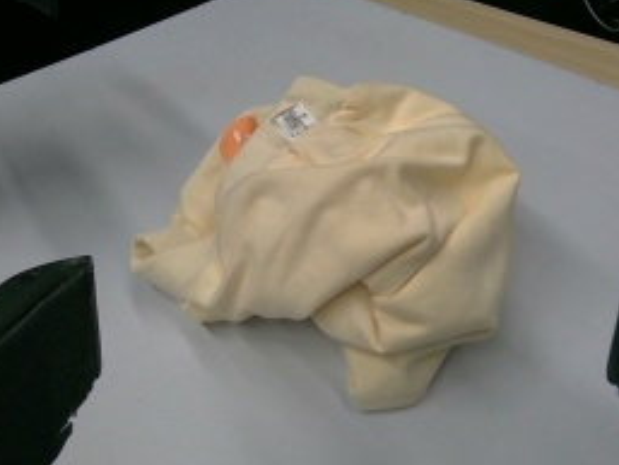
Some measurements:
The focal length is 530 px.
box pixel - Not in the image
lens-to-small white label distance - 25.1 centimetres
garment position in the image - column 357, row 227
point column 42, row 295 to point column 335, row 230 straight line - 14.5 centimetres
